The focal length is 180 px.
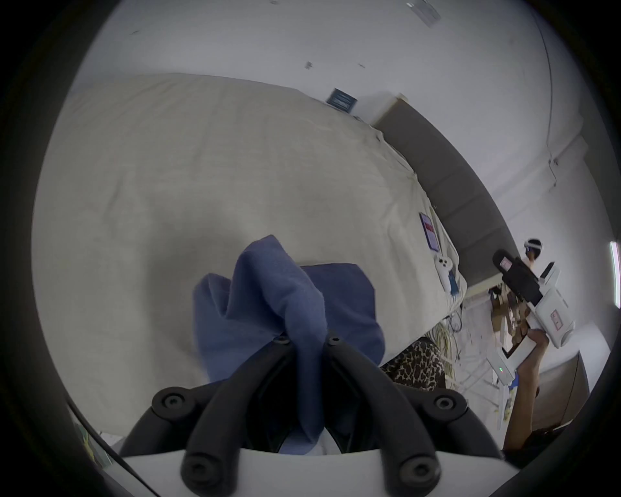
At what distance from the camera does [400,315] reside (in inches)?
14.89

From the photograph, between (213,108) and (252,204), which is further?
(213,108)

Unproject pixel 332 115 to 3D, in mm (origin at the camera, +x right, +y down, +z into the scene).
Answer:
(101, -648, 737)

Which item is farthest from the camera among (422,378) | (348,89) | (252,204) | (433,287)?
(348,89)

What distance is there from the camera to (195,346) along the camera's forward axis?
176 mm

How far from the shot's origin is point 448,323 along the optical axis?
134.3 cm

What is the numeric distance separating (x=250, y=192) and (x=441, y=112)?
170.1 centimetres

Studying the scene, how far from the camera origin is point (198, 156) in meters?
0.290

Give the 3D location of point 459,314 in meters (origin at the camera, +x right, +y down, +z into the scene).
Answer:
(1.625, 0.715, 1.500)

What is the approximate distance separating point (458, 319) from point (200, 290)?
224.2 cm

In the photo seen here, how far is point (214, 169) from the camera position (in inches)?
11.70

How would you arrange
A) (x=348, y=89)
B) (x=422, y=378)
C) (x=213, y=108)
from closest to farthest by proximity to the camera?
1. (x=422, y=378)
2. (x=213, y=108)
3. (x=348, y=89)

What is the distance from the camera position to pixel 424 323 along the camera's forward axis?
416 mm

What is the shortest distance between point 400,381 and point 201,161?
697mm

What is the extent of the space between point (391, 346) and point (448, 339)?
1.581 meters

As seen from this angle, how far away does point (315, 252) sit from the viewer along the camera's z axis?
33.4cm

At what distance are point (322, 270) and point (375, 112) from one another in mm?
1273

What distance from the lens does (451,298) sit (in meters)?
0.535

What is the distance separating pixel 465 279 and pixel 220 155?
0.927 meters

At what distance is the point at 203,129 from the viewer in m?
0.326

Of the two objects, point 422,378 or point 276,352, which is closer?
point 276,352

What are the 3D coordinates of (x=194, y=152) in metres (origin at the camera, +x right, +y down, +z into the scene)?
(-0.236, -0.196, 0.288)

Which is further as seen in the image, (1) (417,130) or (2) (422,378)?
(1) (417,130)
